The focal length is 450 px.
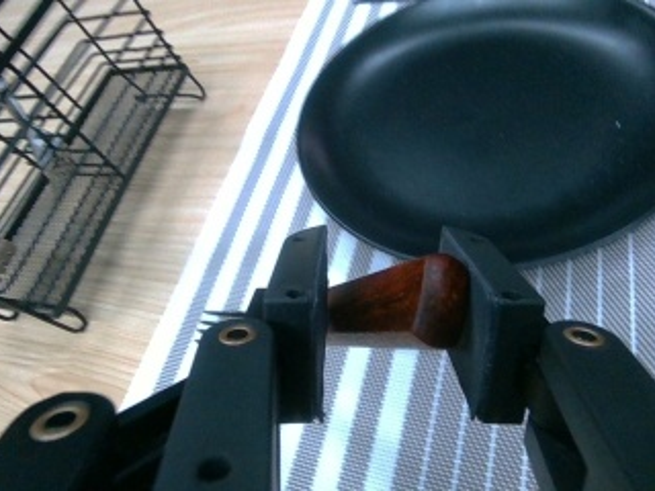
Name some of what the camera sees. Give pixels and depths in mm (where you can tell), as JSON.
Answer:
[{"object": "reddish wooden handle", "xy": [396, 299], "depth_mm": 92}, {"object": "black wire rack", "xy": [29, 154]}, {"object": "black plate", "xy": [508, 123], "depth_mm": 252}]

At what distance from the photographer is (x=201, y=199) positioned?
0.31 metres

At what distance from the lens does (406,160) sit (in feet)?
0.85

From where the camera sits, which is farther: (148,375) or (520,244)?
(148,375)

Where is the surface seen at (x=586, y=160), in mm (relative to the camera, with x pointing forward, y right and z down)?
(224, 133, -44)

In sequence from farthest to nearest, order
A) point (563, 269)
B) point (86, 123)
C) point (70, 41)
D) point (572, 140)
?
point (70, 41), point (86, 123), point (572, 140), point (563, 269)

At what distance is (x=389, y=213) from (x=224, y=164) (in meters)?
0.14

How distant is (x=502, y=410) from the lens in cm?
8.0

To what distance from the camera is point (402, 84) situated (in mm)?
290

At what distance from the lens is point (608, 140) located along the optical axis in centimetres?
22.6

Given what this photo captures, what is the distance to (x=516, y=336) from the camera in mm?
76

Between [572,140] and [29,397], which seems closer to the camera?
[572,140]

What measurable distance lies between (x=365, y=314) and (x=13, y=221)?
353 mm

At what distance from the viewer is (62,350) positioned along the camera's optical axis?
0.28 metres

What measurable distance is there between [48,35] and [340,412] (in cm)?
55.6

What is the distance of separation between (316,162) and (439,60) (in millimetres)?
114

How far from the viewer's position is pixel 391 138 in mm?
270

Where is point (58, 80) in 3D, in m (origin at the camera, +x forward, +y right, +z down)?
(0.446, -0.268, -0.164)
